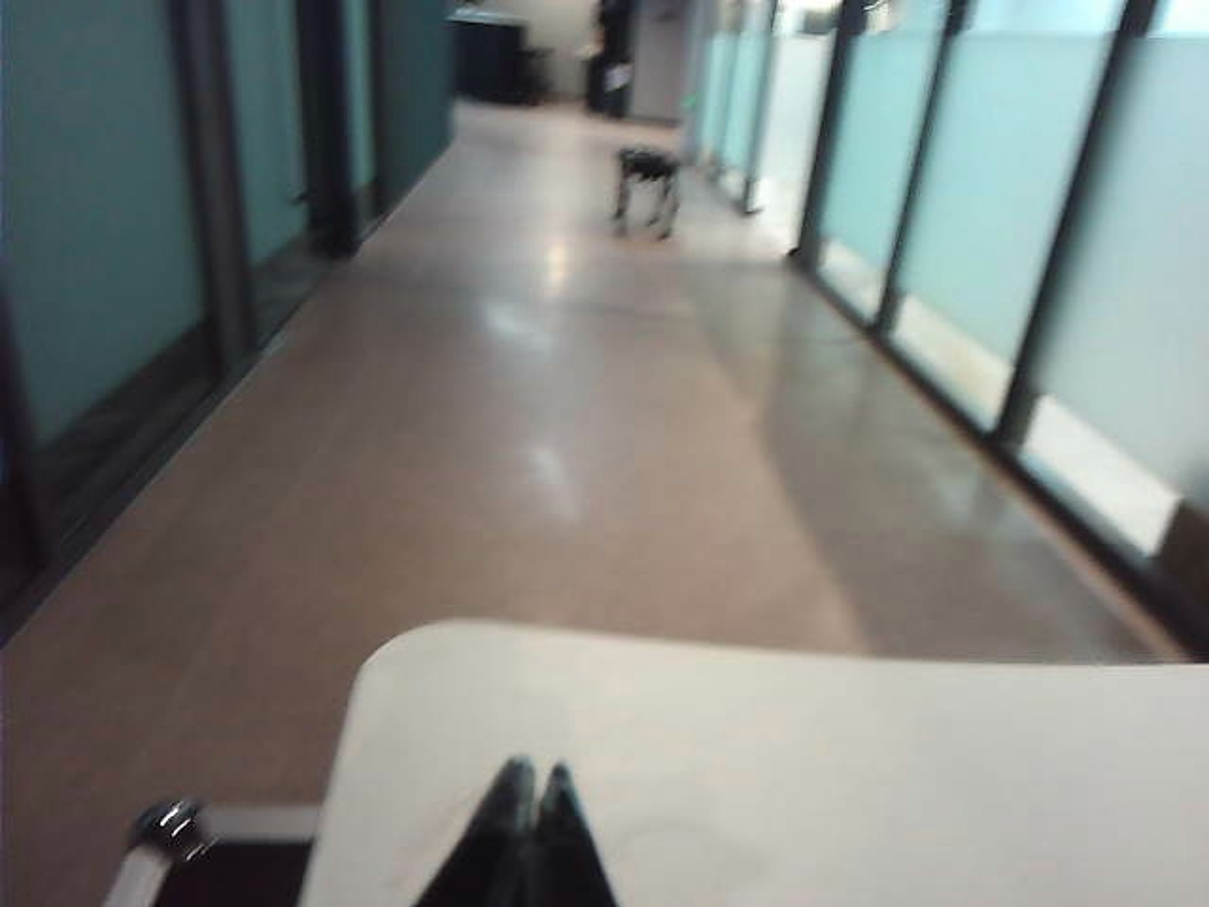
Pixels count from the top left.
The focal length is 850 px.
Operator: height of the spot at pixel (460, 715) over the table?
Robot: It's 0.000 metres up.
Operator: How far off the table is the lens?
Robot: It's 0.262 metres up.
